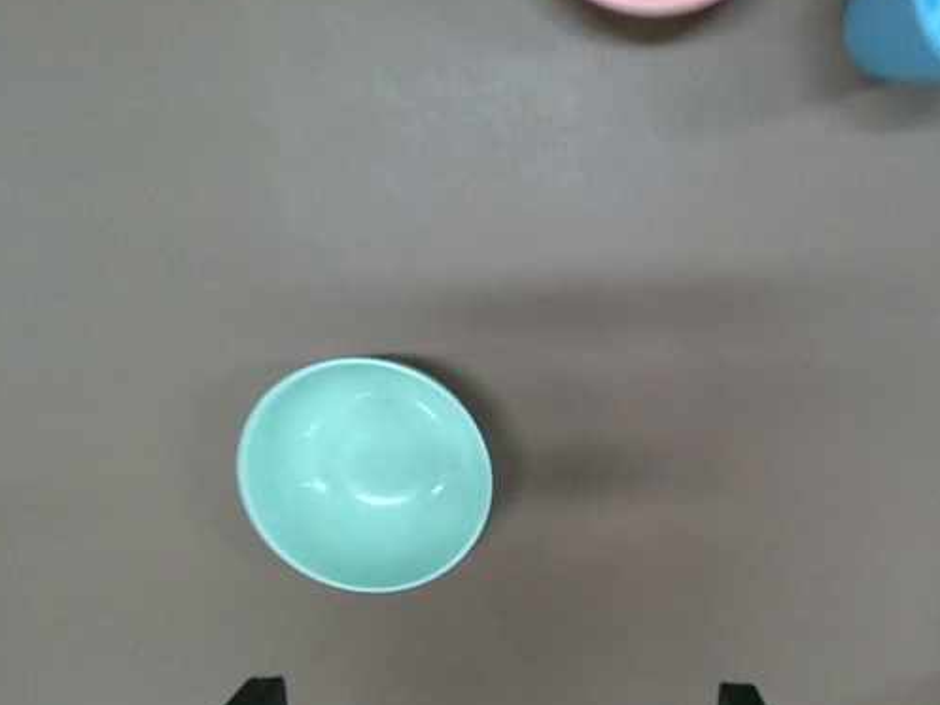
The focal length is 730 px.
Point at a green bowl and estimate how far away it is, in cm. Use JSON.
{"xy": [365, 475], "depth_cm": 44.0}
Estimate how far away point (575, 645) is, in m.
0.486
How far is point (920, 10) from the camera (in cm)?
27.9
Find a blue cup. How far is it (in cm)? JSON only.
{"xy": [916, 27], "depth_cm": 28.6}
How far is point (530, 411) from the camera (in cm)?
43.6
